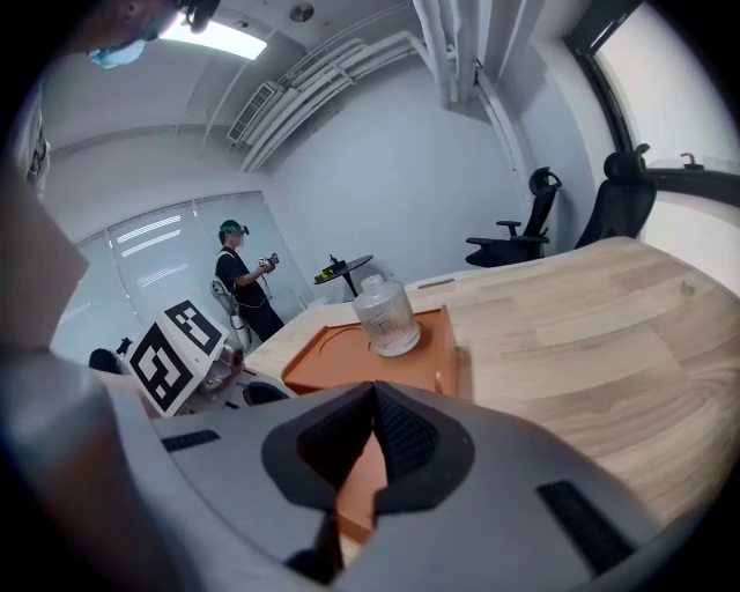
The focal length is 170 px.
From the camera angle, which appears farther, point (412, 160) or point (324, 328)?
point (412, 160)

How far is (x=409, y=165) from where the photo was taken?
164.5cm

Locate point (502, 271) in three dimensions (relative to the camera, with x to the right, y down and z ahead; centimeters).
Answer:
(36.0, -6.8, 41.8)

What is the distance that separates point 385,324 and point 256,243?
2.684m

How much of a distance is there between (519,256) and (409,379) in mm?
1320

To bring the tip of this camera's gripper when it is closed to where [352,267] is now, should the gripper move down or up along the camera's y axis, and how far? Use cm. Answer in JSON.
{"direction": "up", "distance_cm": 34.6}

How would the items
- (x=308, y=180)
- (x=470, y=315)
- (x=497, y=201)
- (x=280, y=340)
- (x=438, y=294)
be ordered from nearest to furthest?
(x=470, y=315), (x=438, y=294), (x=280, y=340), (x=497, y=201), (x=308, y=180)

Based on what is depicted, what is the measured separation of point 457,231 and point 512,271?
162.5 centimetres

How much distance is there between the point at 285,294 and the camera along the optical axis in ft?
7.998

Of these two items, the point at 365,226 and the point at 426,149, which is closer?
the point at 426,149

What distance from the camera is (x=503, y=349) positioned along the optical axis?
0.216 meters

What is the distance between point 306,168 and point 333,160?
1.486 feet

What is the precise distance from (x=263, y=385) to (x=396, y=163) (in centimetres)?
222.8

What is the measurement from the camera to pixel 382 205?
1.958 meters

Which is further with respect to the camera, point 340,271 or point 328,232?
point 328,232

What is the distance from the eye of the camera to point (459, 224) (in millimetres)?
1732

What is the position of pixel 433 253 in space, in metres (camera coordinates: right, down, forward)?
(0.726, -0.502, 2.009)

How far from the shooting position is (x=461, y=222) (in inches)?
67.28

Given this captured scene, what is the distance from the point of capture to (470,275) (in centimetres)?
48.1

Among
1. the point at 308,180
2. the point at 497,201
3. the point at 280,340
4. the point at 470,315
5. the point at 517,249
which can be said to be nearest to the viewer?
the point at 470,315

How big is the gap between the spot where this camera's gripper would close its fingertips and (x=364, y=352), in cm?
13.8

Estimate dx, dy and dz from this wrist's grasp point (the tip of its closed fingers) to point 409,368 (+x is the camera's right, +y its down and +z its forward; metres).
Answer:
(0.048, 0.027, 0.075)

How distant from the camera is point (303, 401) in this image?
8.3cm

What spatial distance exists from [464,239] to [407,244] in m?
0.666

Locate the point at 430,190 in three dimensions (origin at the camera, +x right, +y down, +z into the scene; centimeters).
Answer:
(63.2, -114.8, 168.5)

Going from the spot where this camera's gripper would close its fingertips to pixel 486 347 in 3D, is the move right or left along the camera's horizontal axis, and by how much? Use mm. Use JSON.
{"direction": "right", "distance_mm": 182}

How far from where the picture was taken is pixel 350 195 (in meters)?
2.034
